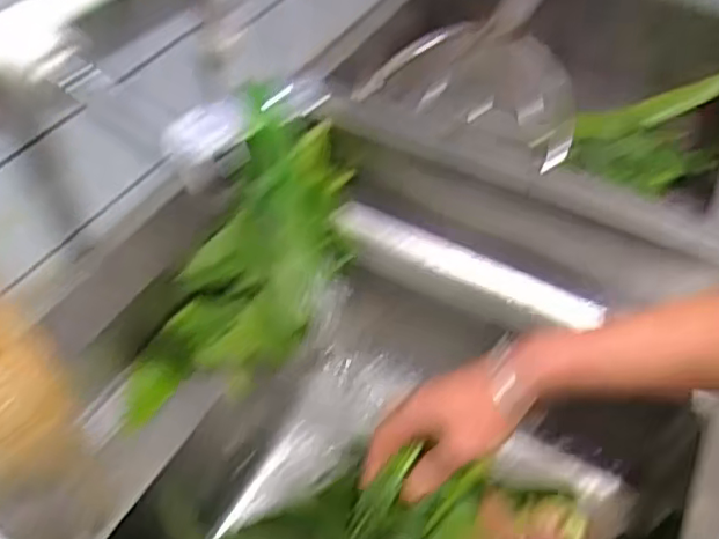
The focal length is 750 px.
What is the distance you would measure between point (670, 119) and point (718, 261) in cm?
38.3

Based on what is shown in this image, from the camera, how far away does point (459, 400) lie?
487 mm

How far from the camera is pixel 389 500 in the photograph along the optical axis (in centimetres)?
51.8

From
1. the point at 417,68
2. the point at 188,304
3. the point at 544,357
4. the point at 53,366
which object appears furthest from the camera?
the point at 417,68

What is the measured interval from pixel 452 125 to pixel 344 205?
0.469 feet

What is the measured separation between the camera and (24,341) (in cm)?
50.3

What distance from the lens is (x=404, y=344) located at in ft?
2.78

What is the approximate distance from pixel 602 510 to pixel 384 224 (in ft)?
1.27

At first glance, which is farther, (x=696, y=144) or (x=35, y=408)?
(x=696, y=144)

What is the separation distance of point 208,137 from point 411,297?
442 millimetres

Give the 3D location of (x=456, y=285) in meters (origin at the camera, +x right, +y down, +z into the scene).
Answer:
(0.104, 0.017, 0.791)

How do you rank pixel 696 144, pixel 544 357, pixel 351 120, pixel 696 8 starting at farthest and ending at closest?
1. pixel 696 8
2. pixel 696 144
3. pixel 351 120
4. pixel 544 357

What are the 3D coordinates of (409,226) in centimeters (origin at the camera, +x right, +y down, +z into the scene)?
(5.4, -4.7, 80.8)

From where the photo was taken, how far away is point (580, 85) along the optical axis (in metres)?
1.15

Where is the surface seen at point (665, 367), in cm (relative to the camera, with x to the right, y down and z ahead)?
(18.4, 5.9, 44.1)

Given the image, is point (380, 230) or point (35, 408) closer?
point (35, 408)

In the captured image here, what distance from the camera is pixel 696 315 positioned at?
43.1 cm

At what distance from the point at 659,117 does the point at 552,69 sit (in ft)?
0.52

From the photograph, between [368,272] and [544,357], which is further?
[368,272]

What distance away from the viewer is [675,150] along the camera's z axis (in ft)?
3.38

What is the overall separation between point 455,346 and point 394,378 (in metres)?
0.09

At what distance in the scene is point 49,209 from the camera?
0.59 metres

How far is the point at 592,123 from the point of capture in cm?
95.3
